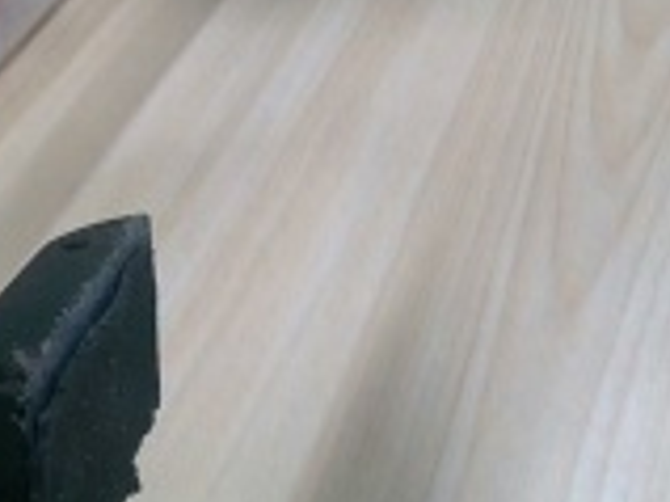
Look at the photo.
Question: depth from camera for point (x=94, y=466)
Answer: Approximately 3.2 inches.

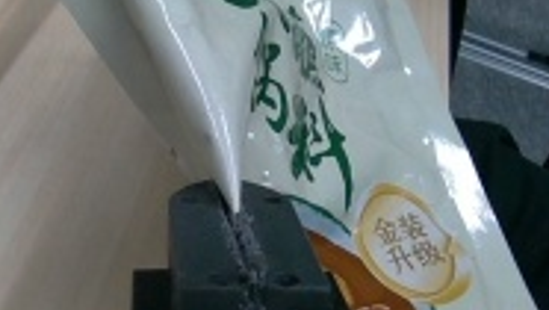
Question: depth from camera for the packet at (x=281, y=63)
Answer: Approximately 5.2 inches.

